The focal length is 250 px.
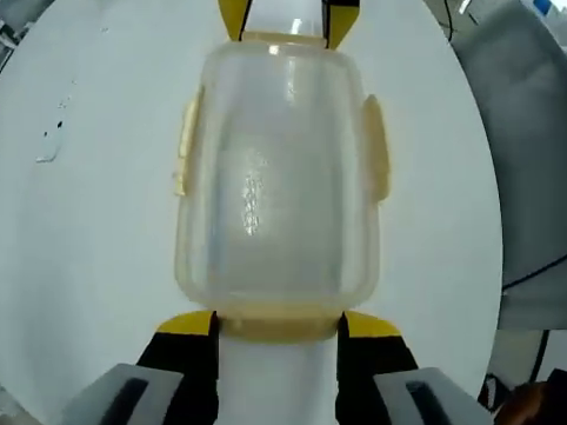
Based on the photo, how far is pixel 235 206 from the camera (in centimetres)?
17.6

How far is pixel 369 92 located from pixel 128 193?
0.28 metres

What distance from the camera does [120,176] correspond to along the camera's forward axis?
0.22 meters

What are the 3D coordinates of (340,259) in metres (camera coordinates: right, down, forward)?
(0.040, 0.033, 0.171)

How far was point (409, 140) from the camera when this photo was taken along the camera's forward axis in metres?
0.23

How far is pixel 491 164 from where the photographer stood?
232 mm

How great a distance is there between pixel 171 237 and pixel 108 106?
195 mm

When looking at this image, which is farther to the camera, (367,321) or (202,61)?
(202,61)

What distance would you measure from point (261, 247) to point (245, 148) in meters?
0.08

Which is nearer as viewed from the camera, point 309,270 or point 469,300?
point 309,270

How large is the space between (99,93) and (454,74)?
50.6 cm

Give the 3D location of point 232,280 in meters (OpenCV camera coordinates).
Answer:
(-0.035, 0.047, 0.163)

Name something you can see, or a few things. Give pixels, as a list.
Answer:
- white round table (60, 212)
- grey chair (548, 165)

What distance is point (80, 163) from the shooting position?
0.720 ft

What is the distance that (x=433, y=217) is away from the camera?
0.22m

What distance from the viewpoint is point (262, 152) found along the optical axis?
0.18 metres

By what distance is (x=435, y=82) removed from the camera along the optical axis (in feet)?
0.83

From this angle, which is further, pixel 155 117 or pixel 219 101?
pixel 155 117
